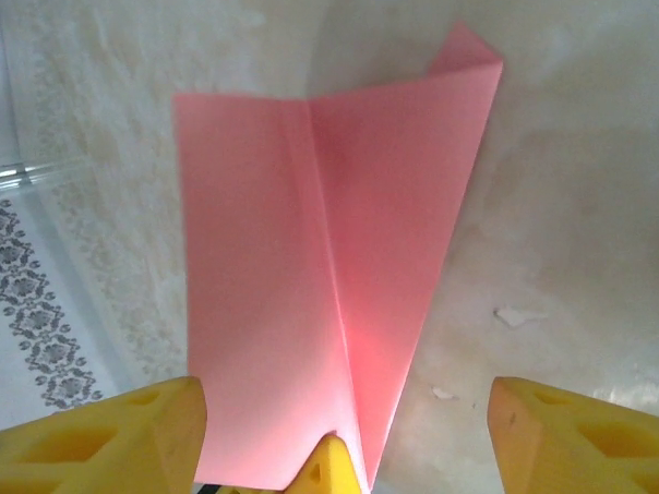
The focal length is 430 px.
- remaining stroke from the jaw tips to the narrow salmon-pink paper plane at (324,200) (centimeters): 8.2
